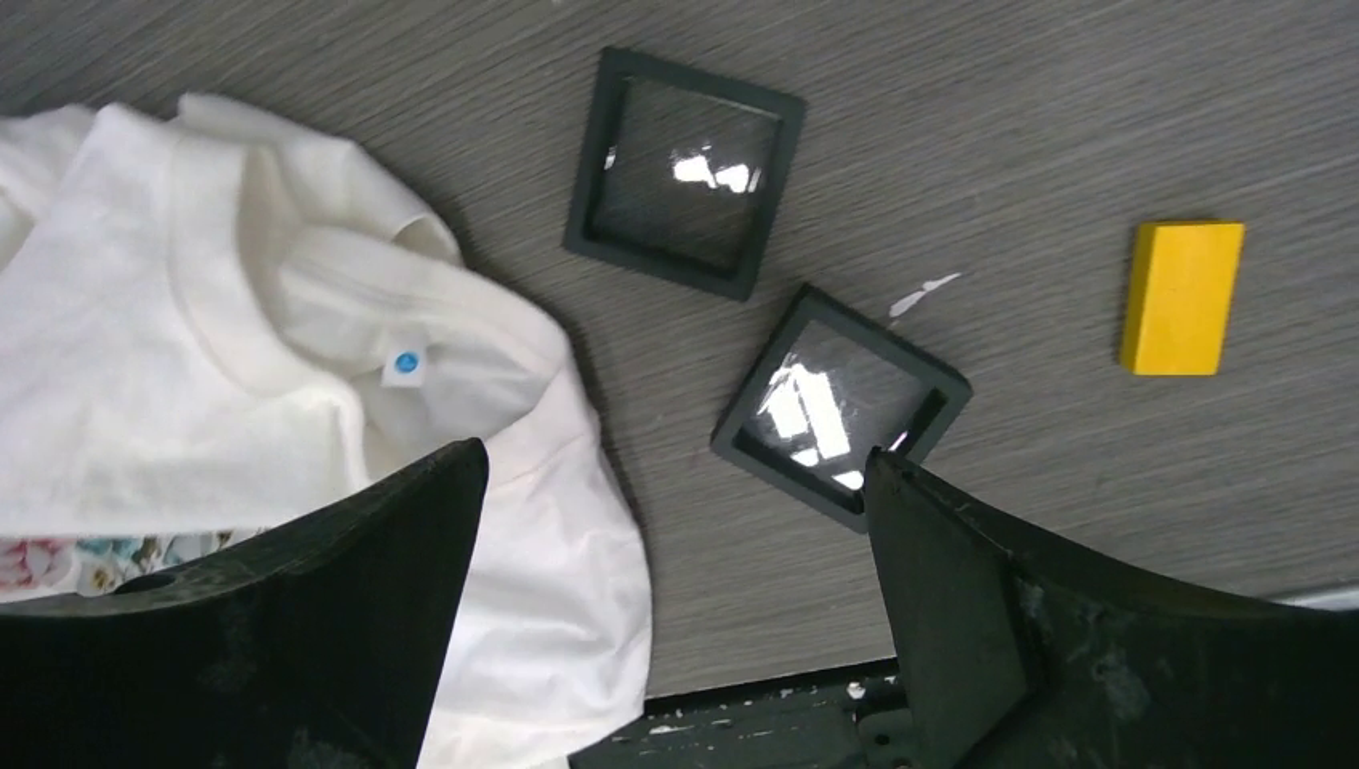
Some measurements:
**Question:** Say which is nearer to the lens: the round blue collar tag at (404,362) or the yellow block at (1181,295).
(A) the yellow block
(B) the round blue collar tag
**Answer:** A

**Question:** How long is the yellow block at (1181,295) at its longest point?
(A) 4.3 inches
(B) 2.0 inches
(C) 0.9 inches
**Answer:** B

